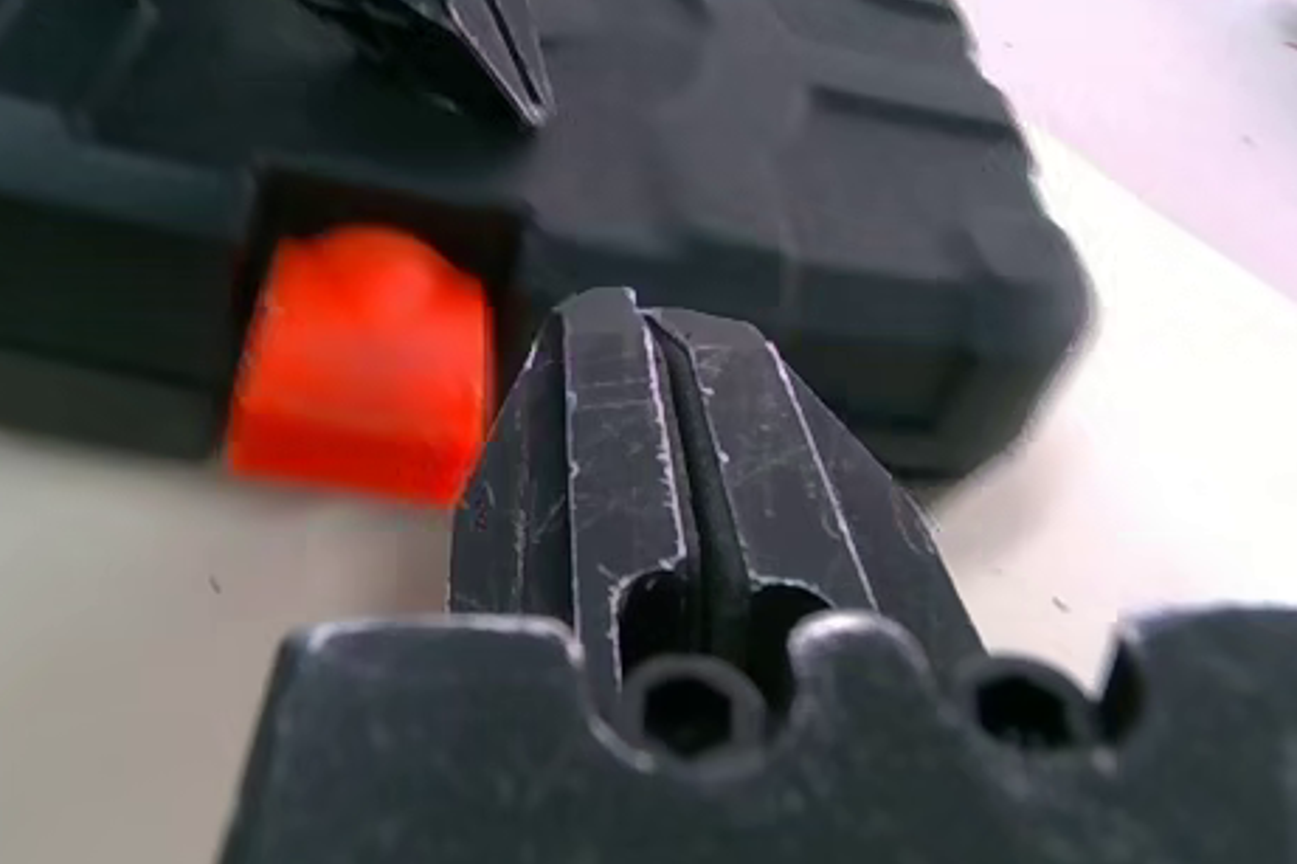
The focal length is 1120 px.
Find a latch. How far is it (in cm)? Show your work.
Pixel: (355, 364)
Edges: (350, 491), (389, 229)
Span in pixels = √((389 − 350)² + (491 − 229)²) = 265 px
True span ≈ 3.5 cm
Depth = focal length × true span / span in pixels = 1120 × 3.5 / 265 = 14.8 cm
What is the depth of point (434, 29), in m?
0.157
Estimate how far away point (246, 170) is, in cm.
14.5
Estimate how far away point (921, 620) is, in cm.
6.2
